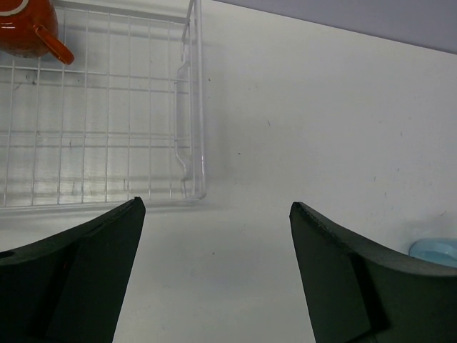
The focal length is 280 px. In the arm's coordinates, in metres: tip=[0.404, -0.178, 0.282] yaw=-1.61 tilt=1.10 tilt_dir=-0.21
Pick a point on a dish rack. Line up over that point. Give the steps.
Dish rack: at (102, 130)
Where the gripper would land: (163, 219)
Gap right in the image ≈ -0.092 m
Gap up in the image ≈ 0.121 m
Image right, in the arm's axes = (cos(yaw), sin(yaw)) = (cos(-1.61), sin(-1.61)) = (-0.039, -0.999)
Image up, in the arm's axes = (-sin(yaw), cos(yaw)) = (0.999, -0.039)
Move = gap right · image right + gap up · image up = -0.092 · (-0.039, -0.999) + 0.121 · (0.999, -0.039) = (0.124, 0.087) m
Target = tip + move = (0.404, -0.178) + (0.124, 0.087) = (0.528, -0.091) m
Length of the move = √(0.124² + 0.087²) = 0.151 m
Already lined up (within 0.02 m)? 0.151 ≥ 0.02, so no
